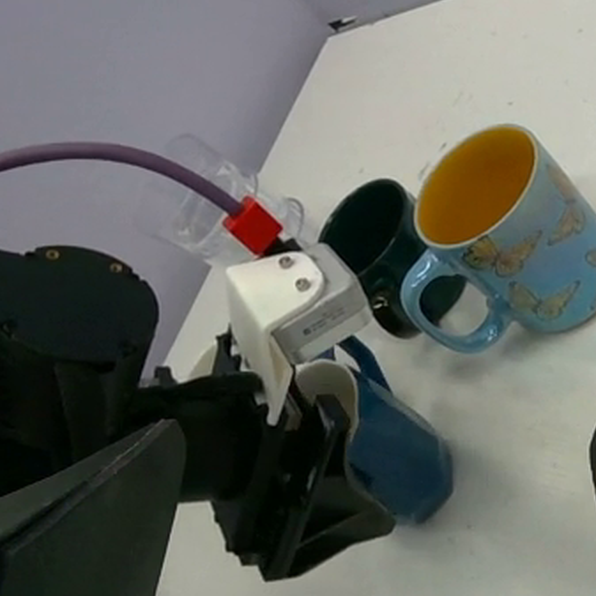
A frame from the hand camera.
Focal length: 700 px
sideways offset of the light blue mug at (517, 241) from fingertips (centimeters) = 7.1 right
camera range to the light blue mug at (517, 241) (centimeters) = 38.1
